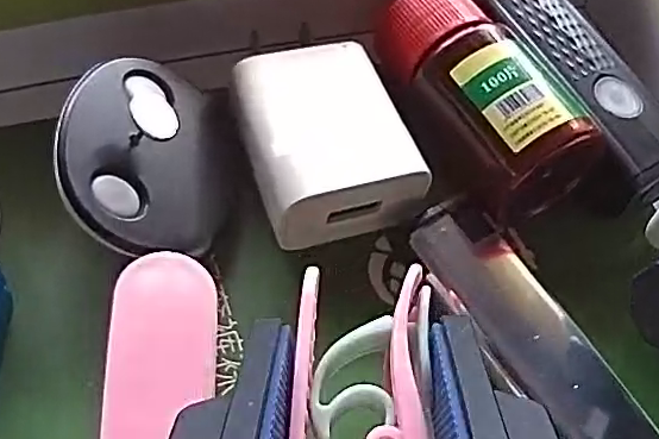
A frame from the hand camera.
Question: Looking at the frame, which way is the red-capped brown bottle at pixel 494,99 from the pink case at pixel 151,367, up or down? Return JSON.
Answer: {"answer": "up"}

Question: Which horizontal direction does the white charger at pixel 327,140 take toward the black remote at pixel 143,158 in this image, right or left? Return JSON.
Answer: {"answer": "left"}

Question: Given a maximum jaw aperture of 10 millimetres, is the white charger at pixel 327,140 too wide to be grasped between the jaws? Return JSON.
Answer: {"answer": true}

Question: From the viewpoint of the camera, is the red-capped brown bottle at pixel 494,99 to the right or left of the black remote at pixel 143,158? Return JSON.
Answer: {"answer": "right"}

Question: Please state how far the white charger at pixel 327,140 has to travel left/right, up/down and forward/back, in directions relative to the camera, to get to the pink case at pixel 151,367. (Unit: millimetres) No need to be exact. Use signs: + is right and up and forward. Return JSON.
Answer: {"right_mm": -26, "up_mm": -36, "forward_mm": -38}

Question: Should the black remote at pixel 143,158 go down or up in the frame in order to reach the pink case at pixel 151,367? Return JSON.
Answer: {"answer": "down"}

